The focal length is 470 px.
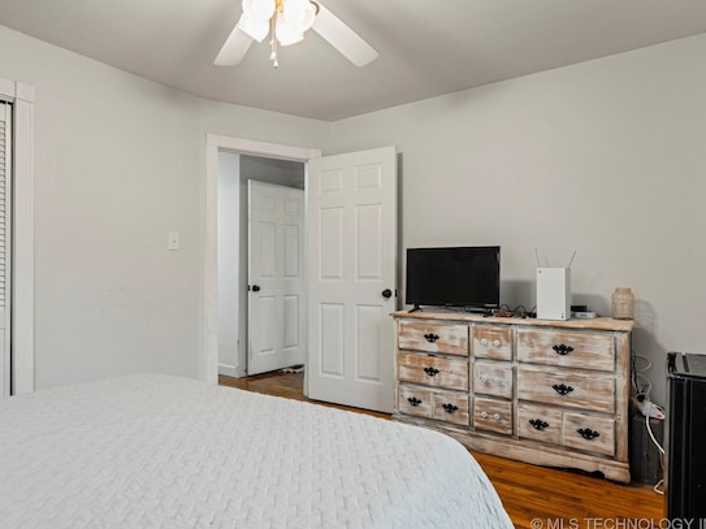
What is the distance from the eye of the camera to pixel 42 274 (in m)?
2.52

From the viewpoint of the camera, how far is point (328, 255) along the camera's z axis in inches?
147

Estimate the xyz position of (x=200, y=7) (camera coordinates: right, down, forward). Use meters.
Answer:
(-0.70, -1.18, 2.16)

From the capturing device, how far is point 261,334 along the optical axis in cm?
475

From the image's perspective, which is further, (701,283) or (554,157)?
(554,157)

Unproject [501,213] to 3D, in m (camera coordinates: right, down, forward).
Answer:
(0.98, -0.34, 3.12)

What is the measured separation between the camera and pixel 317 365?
381 cm

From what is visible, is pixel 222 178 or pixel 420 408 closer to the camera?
pixel 420 408

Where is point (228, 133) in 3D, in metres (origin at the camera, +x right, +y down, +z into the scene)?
(-0.92, -0.97, 3.48)

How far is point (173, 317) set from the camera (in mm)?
3173

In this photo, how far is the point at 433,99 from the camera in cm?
340

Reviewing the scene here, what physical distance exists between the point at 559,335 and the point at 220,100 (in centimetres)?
275

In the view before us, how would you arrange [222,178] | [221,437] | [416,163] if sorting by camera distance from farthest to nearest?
[222,178] → [416,163] → [221,437]

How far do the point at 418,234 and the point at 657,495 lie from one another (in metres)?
2.06

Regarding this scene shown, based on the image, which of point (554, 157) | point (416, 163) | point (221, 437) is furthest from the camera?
point (416, 163)

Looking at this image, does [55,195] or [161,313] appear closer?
[55,195]

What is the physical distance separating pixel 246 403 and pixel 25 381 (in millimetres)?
1743

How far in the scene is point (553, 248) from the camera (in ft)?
9.60

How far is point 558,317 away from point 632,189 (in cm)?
87

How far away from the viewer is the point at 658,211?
2.59 metres

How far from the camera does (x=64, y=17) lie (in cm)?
228

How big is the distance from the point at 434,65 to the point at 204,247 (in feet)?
6.42

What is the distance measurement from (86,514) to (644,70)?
315 cm
